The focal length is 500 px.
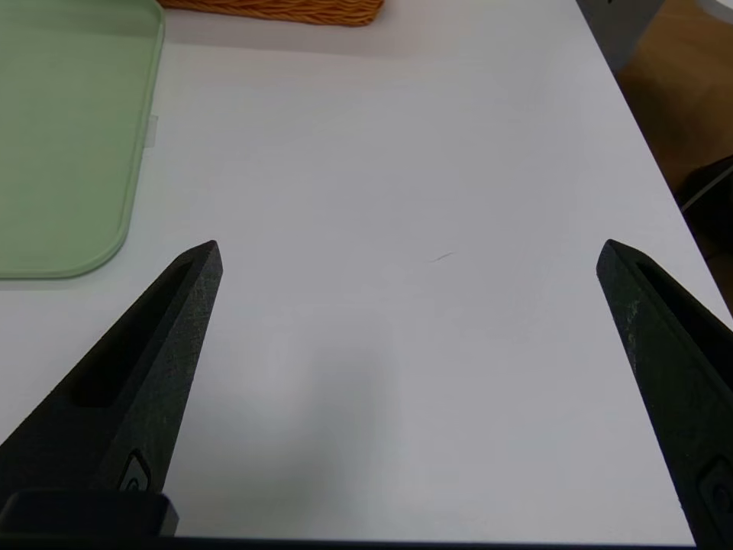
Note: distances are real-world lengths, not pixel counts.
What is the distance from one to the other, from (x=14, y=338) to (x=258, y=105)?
0.730ft

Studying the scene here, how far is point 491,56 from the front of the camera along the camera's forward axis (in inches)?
17.50

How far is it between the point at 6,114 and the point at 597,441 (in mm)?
428

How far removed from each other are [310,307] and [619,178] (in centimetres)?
26.6

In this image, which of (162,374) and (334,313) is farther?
(334,313)

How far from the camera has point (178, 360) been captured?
9.2 centimetres

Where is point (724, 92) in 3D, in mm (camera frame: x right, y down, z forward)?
(1280, -652, 1764)

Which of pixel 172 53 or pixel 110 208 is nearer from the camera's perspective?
pixel 110 208

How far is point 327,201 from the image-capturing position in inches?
13.20

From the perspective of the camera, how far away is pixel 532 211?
0.36 metres

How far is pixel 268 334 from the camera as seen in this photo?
28.2 cm

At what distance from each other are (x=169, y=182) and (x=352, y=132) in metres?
0.14

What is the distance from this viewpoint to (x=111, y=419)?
0.226 ft

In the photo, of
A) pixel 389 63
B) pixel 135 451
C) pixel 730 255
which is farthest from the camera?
pixel 730 255

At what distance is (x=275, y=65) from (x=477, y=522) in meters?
0.35

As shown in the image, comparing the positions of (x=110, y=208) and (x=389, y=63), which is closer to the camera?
(x=110, y=208)

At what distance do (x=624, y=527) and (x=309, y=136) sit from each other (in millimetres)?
312

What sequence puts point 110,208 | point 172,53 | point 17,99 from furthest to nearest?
1. point 172,53
2. point 17,99
3. point 110,208

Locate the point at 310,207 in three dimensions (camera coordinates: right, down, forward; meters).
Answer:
(-0.037, -0.045, 0.330)

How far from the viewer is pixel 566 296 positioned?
1.061ft

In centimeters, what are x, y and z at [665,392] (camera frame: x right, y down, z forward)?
(5.4, 2.1, 9.0)

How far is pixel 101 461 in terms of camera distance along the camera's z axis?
0.06 metres

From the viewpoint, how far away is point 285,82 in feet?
1.28
